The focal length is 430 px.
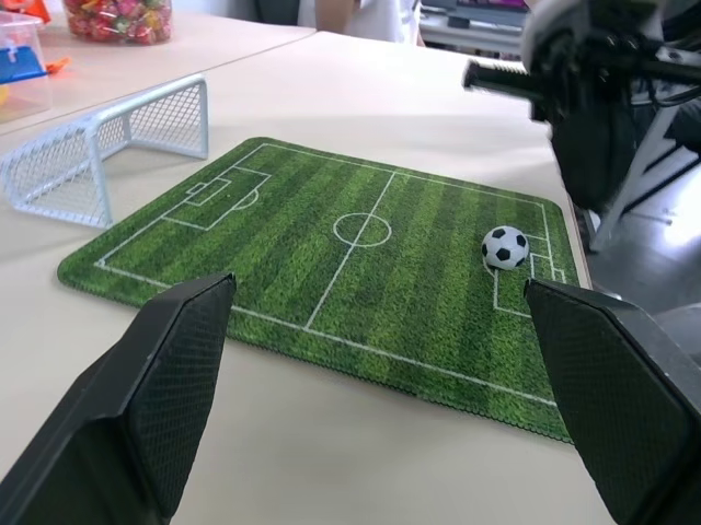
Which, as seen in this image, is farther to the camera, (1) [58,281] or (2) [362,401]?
(1) [58,281]

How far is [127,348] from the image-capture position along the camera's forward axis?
65 mm

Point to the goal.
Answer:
[108,137]

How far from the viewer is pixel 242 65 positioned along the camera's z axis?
54.5 centimetres

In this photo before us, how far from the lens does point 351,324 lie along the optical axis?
6.99 inches

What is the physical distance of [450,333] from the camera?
0.178 meters

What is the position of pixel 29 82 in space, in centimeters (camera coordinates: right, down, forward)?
(-24.9, -14.2, 33.2)

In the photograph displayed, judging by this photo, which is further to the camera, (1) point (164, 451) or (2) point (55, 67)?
(2) point (55, 67)

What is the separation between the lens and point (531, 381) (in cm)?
16.1

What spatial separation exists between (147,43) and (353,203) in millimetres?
506

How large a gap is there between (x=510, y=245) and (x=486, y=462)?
0.380ft

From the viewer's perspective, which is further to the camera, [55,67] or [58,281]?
[55,67]

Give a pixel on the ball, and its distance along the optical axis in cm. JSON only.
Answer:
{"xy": [505, 247], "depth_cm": 21.7}

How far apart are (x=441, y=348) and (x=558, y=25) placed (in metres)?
0.169

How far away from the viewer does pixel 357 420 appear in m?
0.143

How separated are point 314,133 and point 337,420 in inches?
10.69

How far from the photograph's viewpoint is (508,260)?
217 mm

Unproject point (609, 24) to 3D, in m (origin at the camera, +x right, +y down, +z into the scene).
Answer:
(0.119, -0.110, 0.194)

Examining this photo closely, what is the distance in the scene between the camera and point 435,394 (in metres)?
0.152
